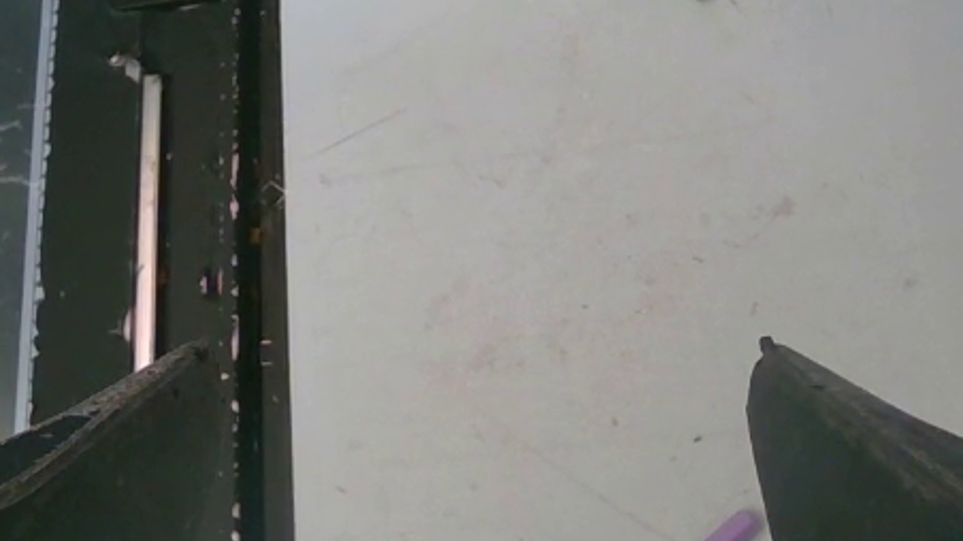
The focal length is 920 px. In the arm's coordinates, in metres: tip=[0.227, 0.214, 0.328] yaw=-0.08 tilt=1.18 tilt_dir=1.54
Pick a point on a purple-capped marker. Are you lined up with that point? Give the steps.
Purple-capped marker: pixel (733, 535)
Where the gripper would land if lowered straight down: (577, 476)
Offset right in the picture ≈ 0.072 m
Offset up in the picture ≈ -0.028 m
Picture right, in the arm's axes = (cos(yaw), sin(yaw)) = (cos(-0.08), sin(-0.08)) = (0.997, -0.080)
Picture up, in the arm's axes = (-sin(yaw), cos(yaw)) = (0.080, 0.997)
Move = offset right * picture right + offset up * picture up = 0.072 * (0.997, -0.080) + (-0.028) * (0.080, 0.997) = (0.070, -0.034) m
Goal = tip + move = (0.227, 0.214) + (0.070, -0.034) = (0.297, 0.180) m
Length of the move = sqrt(0.070^2 + (-0.034)^2) = 0.078 m
Lined up (within 0.02 m)? 0.078 >= 0.02, so no
